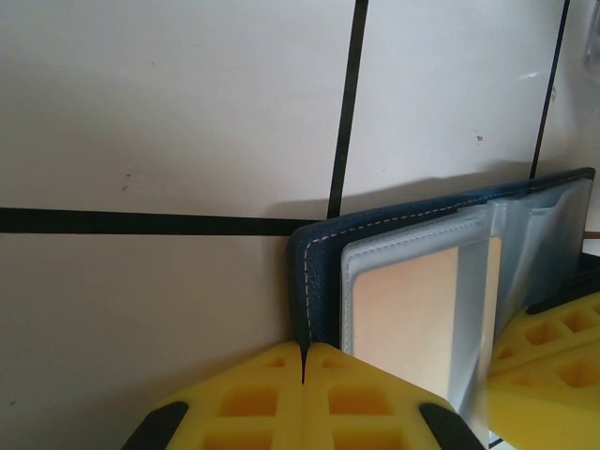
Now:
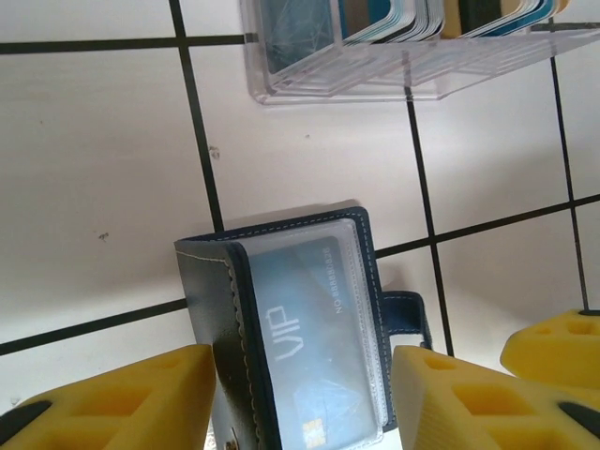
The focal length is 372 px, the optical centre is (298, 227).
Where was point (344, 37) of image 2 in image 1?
out of view
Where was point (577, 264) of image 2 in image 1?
out of view
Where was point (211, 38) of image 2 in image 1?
out of view
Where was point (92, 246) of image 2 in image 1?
[470, 145]
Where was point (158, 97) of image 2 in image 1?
[547, 16]
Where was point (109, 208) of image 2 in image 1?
[490, 111]
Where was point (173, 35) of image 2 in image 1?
out of view
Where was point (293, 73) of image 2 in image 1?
out of view
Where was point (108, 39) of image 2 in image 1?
out of view
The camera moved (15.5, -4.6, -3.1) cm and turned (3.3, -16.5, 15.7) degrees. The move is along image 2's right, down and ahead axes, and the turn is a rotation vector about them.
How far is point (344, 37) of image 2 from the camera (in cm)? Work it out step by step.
Match in image 1: out of view, so can't triangulate
Depth ≈ 11.8 cm
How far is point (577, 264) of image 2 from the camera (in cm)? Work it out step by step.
Match in image 1: out of view, so can't triangulate
Depth ≈ 21.5 cm
